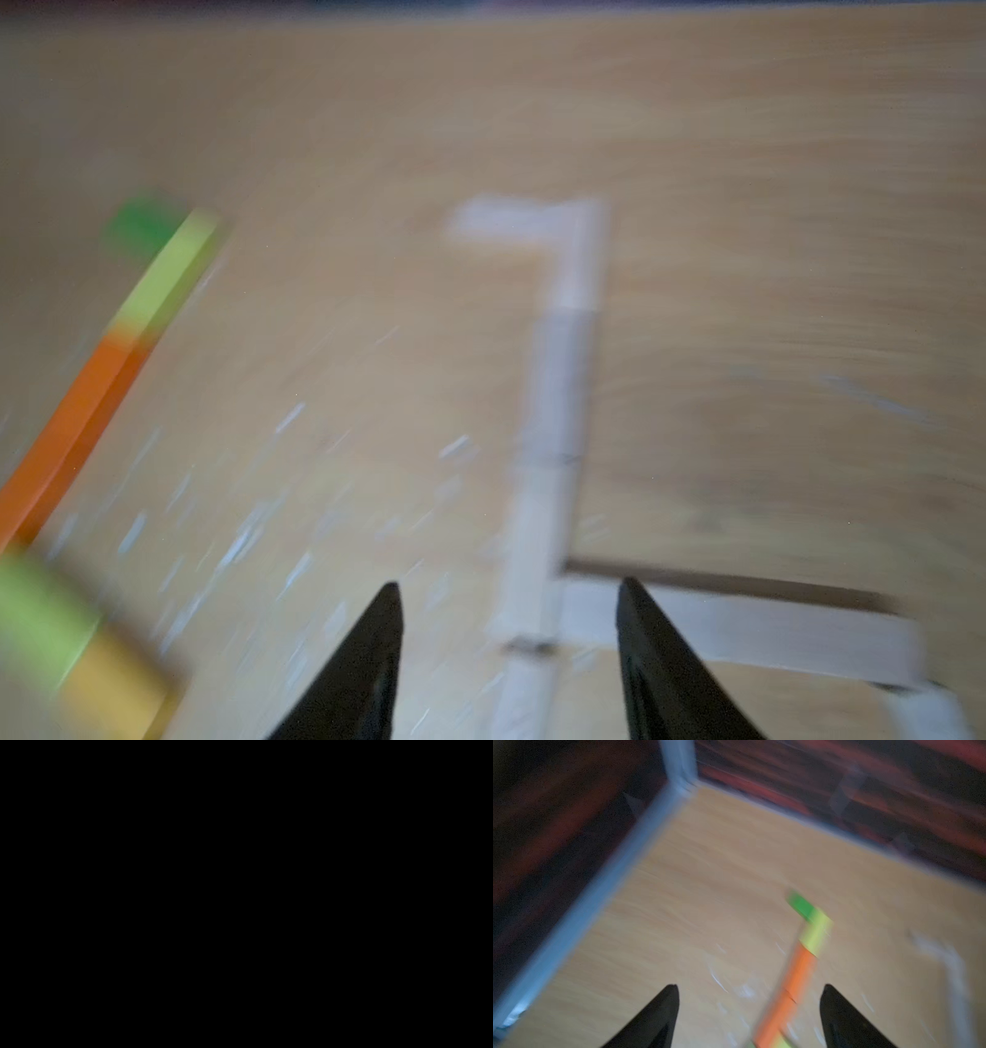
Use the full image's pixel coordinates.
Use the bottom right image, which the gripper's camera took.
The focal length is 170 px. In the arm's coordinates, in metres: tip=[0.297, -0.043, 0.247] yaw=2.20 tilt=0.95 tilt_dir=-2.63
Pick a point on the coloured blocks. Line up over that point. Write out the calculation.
Coloured blocks: at (797, 979)
Spot straight below the gripper: (723, 991)
Gap right in the picture ≈ 0.138 m
Gap up in the picture ≈ 0.018 m
Picture right, in the arm's axes = (cos(yaw), sin(yaw)) = (cos(2.20), sin(2.20)) = (-0.589, 0.808)
Picture up, in the arm's axes = (-sin(yaw), cos(yaw)) = (-0.808, -0.589)
Move = gap right × picture right + gap up × picture up = 0.138 × (-0.589, 0.808) + 0.018 × (-0.808, -0.589) = (-0.096, 0.101) m
Goal = tip + move = (0.297, -0.043) + (-0.096, 0.101) = (0.201, 0.058) m
Distance to move = √((-0.096)² + 0.101²) = 0.139 m
Already lined up (within 0.02 m)? 0.139 ≥ 0.02, so no
